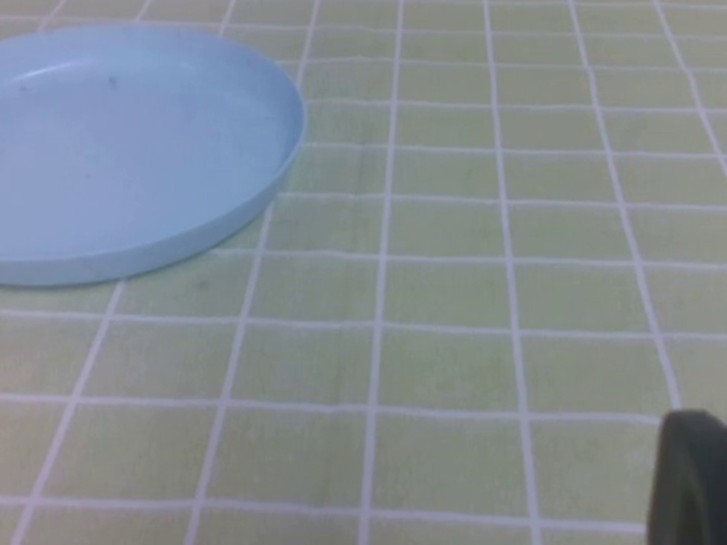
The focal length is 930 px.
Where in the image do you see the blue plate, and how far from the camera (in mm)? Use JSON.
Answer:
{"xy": [89, 152], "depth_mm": 400}

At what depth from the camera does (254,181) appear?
1.257 feet

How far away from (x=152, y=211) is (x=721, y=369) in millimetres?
218

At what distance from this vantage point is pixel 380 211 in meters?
0.370

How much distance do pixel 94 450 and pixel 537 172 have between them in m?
0.209

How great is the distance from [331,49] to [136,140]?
11.4 cm

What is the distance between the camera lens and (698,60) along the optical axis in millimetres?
455

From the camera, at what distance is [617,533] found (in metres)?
0.258

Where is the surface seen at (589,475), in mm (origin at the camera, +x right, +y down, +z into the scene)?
(67, 60, 273)

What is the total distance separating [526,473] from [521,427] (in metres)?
0.017

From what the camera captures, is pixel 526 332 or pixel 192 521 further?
pixel 526 332

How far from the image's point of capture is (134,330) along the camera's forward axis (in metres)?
0.321

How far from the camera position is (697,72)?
44.6 cm

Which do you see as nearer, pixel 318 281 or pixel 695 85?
pixel 318 281

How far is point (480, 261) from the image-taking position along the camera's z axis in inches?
13.63

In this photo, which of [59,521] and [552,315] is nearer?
[59,521]

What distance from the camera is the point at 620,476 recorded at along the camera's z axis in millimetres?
272

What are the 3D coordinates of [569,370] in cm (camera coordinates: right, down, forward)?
(6.8, 3.2, 30.5)
